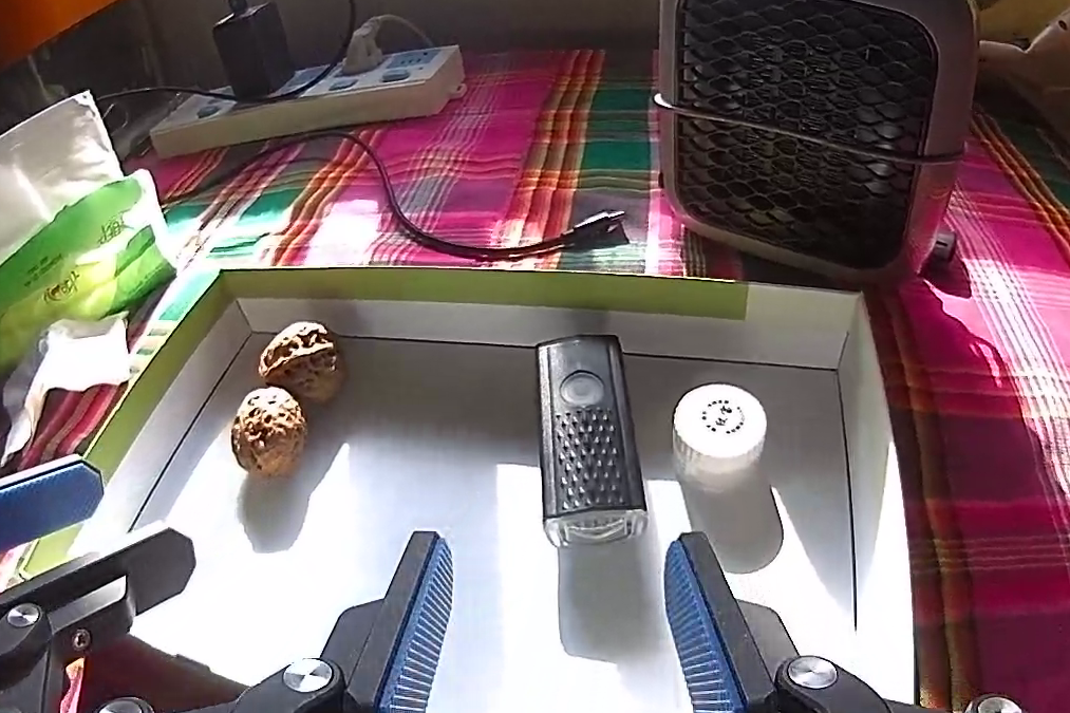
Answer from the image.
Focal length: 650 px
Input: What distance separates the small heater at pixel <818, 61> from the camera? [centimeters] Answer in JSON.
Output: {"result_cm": 18.2}
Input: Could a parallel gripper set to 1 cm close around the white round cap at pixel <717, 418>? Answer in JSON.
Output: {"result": false}
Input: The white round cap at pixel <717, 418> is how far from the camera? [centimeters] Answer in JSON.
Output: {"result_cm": 18.1}
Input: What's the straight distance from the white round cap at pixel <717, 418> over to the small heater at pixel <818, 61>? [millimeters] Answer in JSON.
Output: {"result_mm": 123}
